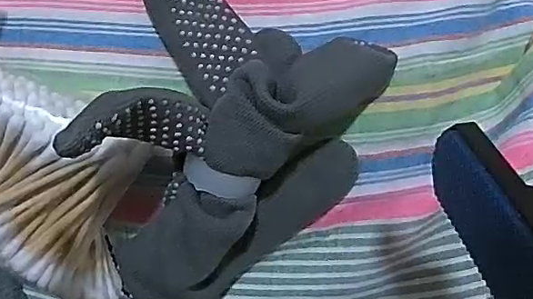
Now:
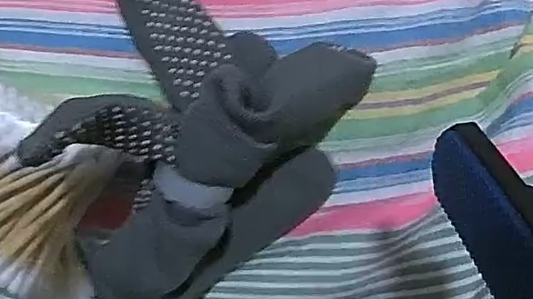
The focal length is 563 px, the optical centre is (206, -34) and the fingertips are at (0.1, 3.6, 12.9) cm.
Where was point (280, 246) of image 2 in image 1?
[304, 237]
